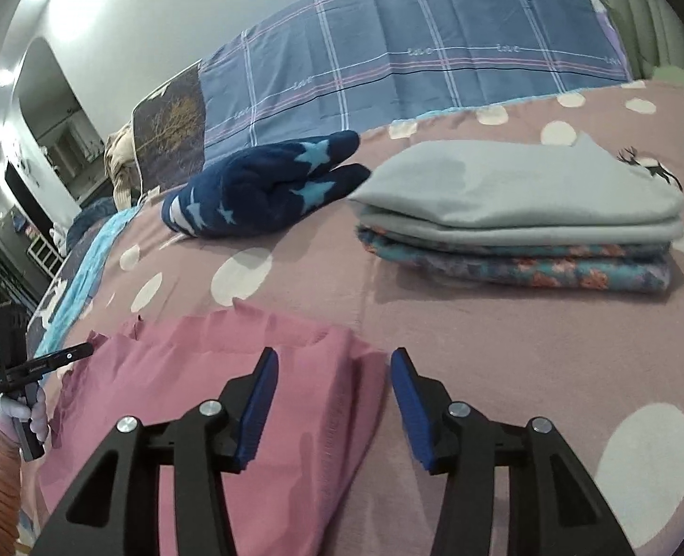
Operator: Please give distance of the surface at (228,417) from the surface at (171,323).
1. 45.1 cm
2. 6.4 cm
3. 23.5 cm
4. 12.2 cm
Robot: 3
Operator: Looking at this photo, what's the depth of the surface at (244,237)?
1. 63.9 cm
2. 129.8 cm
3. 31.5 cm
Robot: 3
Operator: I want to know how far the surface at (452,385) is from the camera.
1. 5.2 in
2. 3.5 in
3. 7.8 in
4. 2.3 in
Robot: 1
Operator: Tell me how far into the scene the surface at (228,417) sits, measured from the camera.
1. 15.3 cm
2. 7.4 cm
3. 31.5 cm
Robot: 2
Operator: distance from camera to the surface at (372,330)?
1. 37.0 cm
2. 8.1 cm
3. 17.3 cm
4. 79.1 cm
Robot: 3
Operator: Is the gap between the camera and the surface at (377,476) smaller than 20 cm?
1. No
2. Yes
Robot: 2
